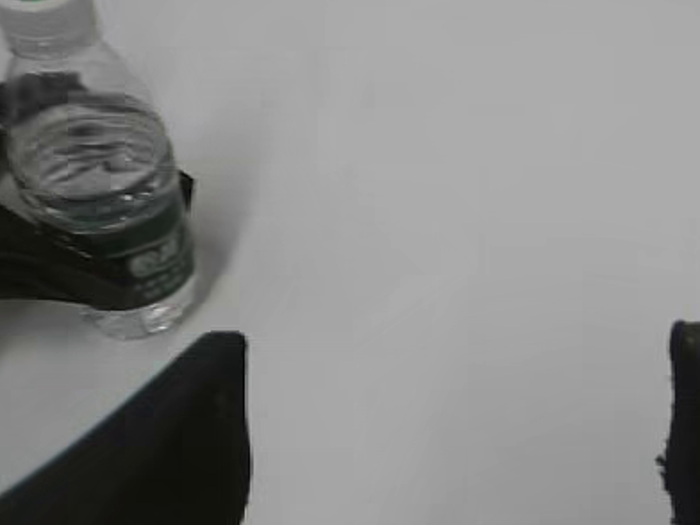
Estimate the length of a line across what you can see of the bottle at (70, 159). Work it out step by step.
Actual size ≈ 6.0 cm
Opposite edges: (15, 178), (164, 128)
Apparent size = √((164 - 15)² + (178 - 128)²) = 157 px
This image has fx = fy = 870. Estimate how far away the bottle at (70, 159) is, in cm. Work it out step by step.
Distance from the camera = focal length × actual size / apparent size = 870 × 6.0 / 157 = 33.2 cm
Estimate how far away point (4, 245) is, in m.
0.36
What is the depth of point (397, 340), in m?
0.42
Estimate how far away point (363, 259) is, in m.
0.45
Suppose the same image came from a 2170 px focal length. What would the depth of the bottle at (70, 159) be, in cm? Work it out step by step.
Distance from the camera = focal length × actual size / apparent size = 2170 × 6.0 / 157 = 82.9 cm
